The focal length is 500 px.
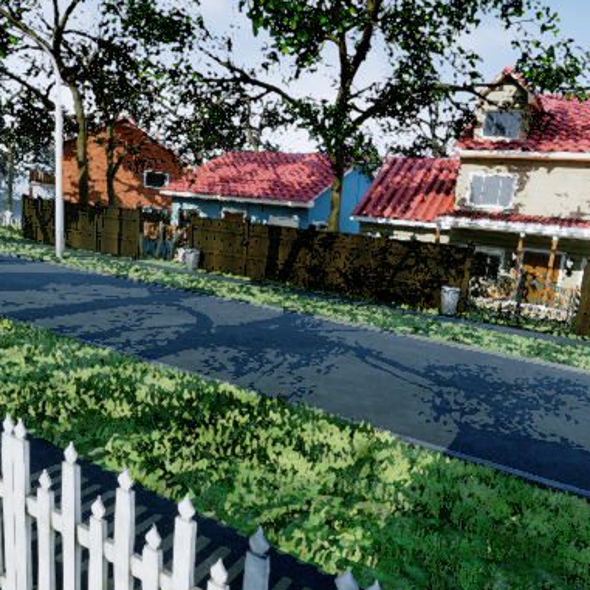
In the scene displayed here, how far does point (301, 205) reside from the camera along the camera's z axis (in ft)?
84.8

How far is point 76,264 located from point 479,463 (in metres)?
20.8

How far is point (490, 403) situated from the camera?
25.5ft

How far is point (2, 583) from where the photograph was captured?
9.50 ft

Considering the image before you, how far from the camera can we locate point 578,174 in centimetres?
1817

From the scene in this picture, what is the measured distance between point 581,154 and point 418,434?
1617 cm

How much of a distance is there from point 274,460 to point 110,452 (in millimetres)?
1582

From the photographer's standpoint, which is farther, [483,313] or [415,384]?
[483,313]

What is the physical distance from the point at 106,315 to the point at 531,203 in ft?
52.6

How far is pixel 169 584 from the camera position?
6.83 feet

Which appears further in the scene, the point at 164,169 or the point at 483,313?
the point at 164,169

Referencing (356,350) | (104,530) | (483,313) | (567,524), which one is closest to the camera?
(104,530)

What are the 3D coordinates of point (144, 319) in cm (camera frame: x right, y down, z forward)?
(-346, 64, 1236)

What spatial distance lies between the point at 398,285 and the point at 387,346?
725cm

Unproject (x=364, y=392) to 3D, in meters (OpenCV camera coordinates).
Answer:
(1.16, 1.61, 7.92)

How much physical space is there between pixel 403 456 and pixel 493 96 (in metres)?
19.0

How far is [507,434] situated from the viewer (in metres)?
6.46

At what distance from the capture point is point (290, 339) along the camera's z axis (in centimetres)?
1143

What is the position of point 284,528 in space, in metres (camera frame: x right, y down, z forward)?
(-0.08, 1.88, 3.88)

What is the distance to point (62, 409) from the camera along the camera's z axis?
19.4 ft

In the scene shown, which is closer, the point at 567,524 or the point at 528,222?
the point at 567,524

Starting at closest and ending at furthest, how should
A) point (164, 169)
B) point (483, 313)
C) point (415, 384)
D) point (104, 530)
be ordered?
1. point (104, 530)
2. point (415, 384)
3. point (483, 313)
4. point (164, 169)

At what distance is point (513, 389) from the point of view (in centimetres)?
870
